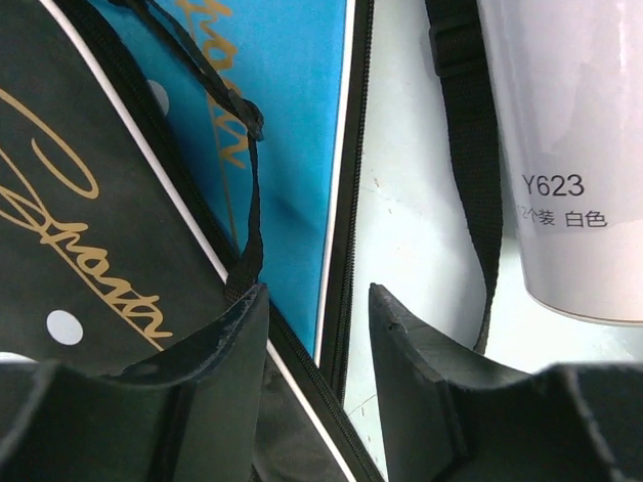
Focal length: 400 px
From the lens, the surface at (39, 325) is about 199 mm away.
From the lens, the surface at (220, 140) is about 173 mm away.
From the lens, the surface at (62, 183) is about 171 mm away.
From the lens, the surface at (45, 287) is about 190 mm away.
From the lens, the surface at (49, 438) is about 35 mm away.
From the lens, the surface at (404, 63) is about 159 mm away.
